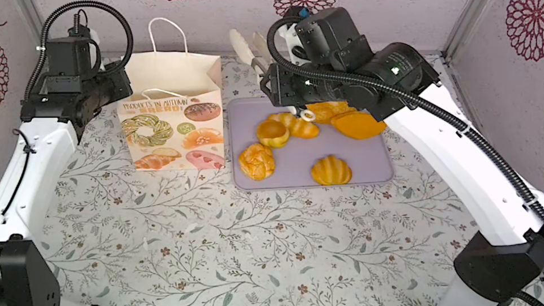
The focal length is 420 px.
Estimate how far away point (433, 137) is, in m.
0.454
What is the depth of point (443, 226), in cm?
91.1
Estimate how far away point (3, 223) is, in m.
0.443
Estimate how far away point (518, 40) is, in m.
1.005
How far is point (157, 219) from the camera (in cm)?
92.6
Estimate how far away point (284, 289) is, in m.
0.832
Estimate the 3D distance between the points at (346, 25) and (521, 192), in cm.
25.7
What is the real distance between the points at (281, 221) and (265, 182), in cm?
9.2
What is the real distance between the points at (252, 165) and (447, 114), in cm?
56.3
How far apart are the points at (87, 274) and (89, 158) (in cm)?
27.5
